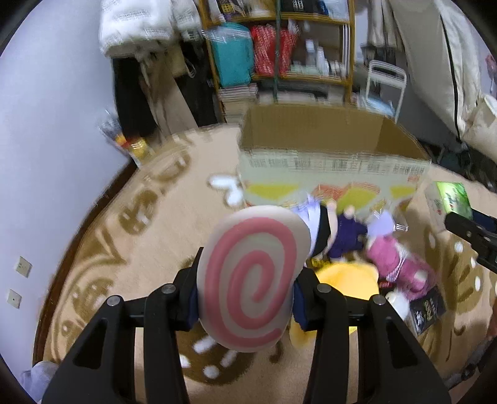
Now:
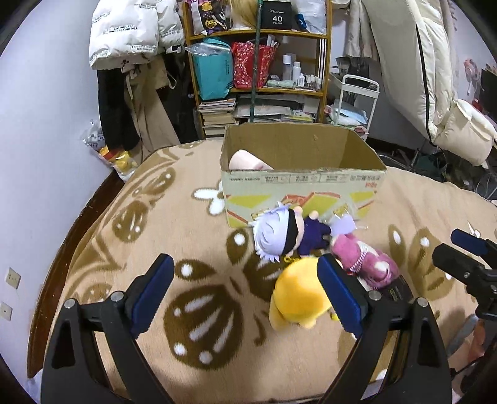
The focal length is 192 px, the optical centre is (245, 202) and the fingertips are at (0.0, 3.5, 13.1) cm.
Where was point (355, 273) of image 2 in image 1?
[391, 282]
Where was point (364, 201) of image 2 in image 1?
[405, 197]
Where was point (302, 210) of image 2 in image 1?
[336, 206]
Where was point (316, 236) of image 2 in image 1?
[350, 237]
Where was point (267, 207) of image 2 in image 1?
[294, 200]
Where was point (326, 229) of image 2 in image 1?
[362, 229]
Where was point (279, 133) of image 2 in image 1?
[306, 115]
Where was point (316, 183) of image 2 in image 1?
[354, 173]
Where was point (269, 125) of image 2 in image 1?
[294, 107]
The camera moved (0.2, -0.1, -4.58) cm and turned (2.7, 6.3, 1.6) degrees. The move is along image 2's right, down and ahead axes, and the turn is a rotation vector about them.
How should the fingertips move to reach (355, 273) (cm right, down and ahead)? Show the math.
Same point in image 1: (391, 282)
Lens distortion: too large to triangulate
Depth ≈ 21.7 cm
Right of the camera ≈ 14.9 cm
Down from the camera ≈ 9.6 cm
From the fingertips = (right, down, depth) − fingertips = (14.9, 9.6, 21.7) − (0.0, 3.5, 13.1) = (14.9, 6.1, 8.6) cm
Between the fingers? no
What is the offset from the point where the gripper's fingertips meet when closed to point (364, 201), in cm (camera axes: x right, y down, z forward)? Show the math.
Same point in image 1: (405, 197)
Lens distortion: too large to triangulate
Depth ≈ 26.2 cm
Right of the camera ≈ 18.9 cm
Down from the camera ≈ -0.2 cm
From the fingertips = (right, down, depth) − fingertips = (18.9, -0.2, 26.2) − (0.0, 3.5, 13.1) = (18.9, -3.7, 13.1) cm
Between the fingers? no
